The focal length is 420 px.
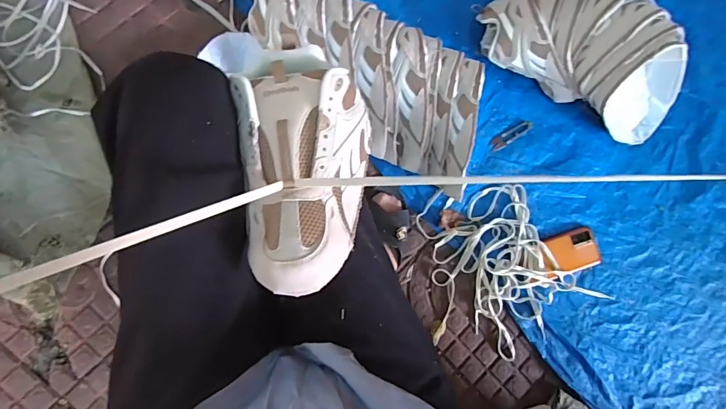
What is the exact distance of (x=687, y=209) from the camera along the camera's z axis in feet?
2.945

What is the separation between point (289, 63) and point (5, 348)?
2.132 feet

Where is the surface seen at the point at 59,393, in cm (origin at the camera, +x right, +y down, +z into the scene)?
(-49.1, 30.5, 65.6)

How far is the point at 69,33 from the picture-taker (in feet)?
2.275

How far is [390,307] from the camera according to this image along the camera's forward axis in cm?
41.4

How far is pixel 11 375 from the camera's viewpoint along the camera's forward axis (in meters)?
0.633

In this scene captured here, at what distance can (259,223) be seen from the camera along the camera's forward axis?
38.3 cm

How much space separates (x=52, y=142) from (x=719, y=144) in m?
1.287

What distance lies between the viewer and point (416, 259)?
2.612 feet

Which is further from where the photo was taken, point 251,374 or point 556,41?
point 556,41

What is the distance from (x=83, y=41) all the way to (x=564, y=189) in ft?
3.056

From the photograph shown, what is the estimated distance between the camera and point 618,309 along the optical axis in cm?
84.3

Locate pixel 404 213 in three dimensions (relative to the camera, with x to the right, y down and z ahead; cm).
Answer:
(7.4, 1.5, 75.2)

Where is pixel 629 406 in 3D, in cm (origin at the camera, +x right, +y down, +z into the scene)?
(50.7, 38.5, 81.8)

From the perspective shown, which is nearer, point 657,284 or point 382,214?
point 382,214

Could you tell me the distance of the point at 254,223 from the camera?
0.386 metres

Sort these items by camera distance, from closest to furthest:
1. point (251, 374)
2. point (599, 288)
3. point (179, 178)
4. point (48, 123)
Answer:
point (179, 178) → point (251, 374) → point (48, 123) → point (599, 288)

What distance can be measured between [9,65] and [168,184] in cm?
57.5

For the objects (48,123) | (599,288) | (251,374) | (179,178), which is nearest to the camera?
(179,178)

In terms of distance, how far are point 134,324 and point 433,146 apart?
51.6 centimetres

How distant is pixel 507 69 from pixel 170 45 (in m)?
0.644

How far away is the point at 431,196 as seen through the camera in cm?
80.4

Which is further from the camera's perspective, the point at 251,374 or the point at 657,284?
the point at 657,284
